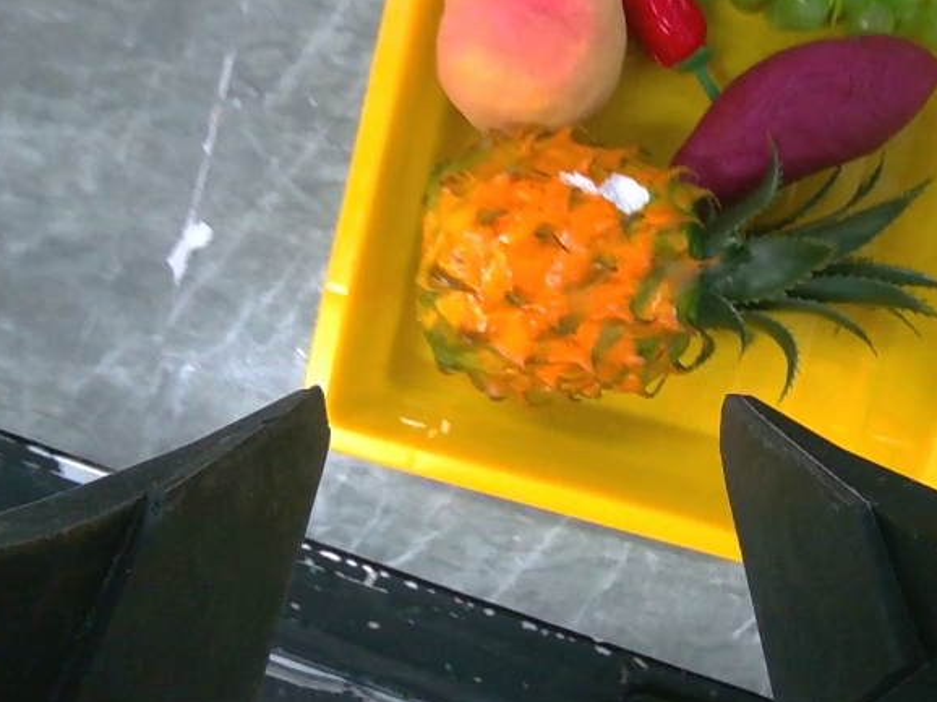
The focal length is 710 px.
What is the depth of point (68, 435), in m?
0.354
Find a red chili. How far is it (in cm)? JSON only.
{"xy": [665, 13], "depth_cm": 27.7}
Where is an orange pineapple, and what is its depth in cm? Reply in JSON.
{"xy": [582, 284], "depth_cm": 22.2}
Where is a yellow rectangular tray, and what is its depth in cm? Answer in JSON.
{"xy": [611, 459], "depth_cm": 30.9}
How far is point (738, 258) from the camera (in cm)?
25.1
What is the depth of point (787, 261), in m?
0.251
